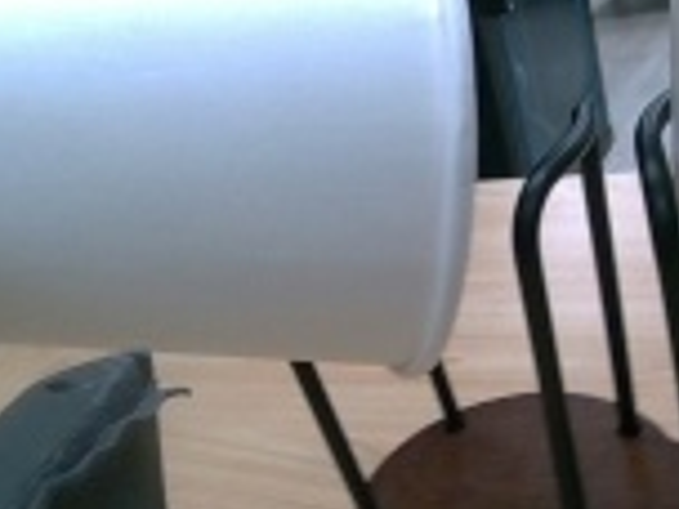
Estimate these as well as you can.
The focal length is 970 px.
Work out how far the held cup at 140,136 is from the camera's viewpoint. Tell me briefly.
That's 12.7 cm.
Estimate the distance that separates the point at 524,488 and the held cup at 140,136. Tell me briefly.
I get 21.6 cm.
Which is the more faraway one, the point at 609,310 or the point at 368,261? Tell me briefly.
Looks like the point at 609,310.
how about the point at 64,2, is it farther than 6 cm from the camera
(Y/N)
Y
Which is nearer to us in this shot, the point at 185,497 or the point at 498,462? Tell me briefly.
Pretty sure it's the point at 498,462.
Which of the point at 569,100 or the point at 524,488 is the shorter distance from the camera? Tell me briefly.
Should be the point at 524,488.
